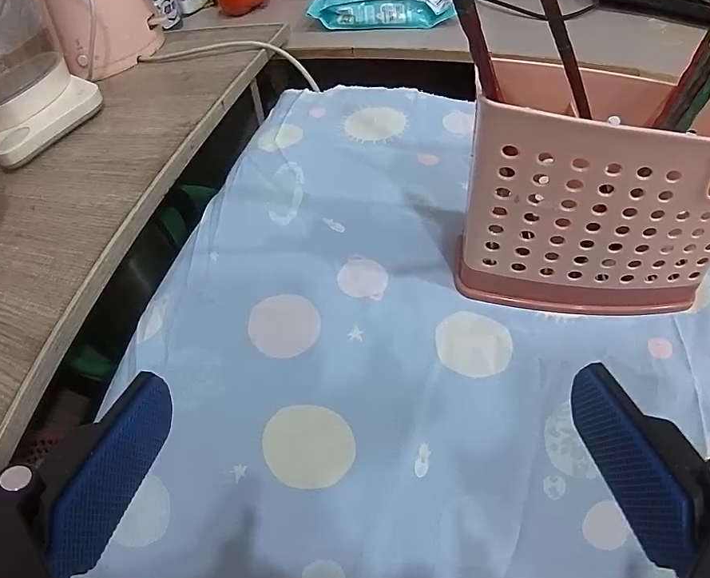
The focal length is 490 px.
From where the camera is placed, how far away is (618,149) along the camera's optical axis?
21.4 cm

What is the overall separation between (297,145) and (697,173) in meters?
0.339

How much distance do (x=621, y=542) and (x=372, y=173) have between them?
0.335 metres

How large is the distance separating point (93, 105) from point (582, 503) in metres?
0.548

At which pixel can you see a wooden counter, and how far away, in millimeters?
(63, 220), 351 millimeters

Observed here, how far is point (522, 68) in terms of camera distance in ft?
0.827

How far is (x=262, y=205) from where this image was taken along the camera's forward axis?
393 millimetres

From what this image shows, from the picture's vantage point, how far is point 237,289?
34.3 centimetres

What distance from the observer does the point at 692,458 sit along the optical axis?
71 mm

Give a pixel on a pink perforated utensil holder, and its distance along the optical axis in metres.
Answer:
[594,208], 0.250 metres

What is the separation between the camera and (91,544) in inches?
2.80

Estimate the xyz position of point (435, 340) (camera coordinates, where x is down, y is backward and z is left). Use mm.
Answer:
(33, -305, -50)

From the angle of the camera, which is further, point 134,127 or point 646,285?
point 134,127

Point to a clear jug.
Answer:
(7, 52)

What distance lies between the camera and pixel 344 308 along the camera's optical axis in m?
0.325

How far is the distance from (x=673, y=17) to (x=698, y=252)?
1.935ft

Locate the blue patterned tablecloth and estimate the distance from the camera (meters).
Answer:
(366, 388), 0.290 meters

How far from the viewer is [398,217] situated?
0.375 metres

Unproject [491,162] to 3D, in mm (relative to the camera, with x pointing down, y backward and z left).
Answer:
(-66, -246, -72)

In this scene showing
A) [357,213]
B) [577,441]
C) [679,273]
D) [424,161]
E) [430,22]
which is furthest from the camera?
[430,22]

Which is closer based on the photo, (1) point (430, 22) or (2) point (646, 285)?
(2) point (646, 285)
